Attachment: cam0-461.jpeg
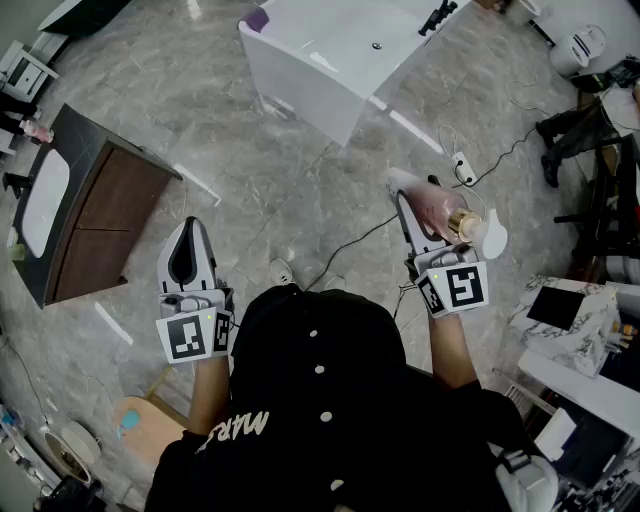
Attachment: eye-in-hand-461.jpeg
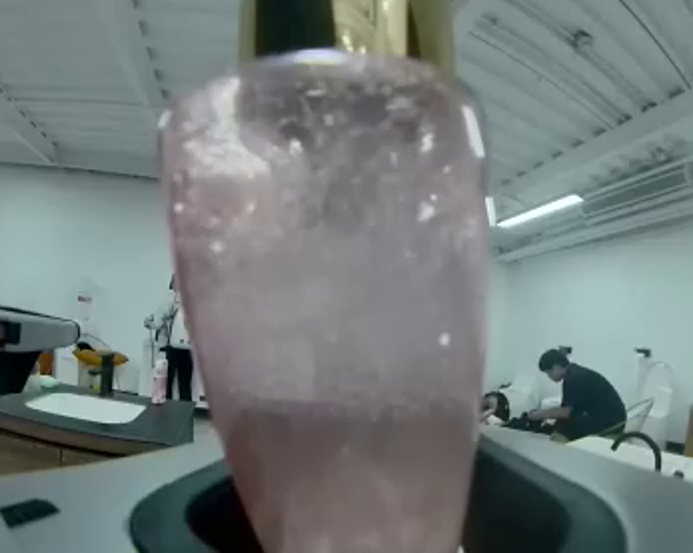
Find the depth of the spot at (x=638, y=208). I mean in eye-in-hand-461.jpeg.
234 cm
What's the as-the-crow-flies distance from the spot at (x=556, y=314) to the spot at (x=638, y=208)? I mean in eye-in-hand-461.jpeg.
195 cm
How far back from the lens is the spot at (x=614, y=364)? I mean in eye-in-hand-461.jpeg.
280 cm
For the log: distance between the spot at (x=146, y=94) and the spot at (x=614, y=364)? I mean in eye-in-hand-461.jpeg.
559 cm
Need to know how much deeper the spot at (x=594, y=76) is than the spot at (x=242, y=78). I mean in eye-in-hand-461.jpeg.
133 cm
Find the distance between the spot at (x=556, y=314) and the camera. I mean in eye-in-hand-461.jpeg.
379 cm
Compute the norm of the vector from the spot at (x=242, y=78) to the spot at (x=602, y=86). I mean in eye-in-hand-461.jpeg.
260 cm
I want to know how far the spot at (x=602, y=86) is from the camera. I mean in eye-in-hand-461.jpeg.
149 cm
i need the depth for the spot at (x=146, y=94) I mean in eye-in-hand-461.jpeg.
208 cm
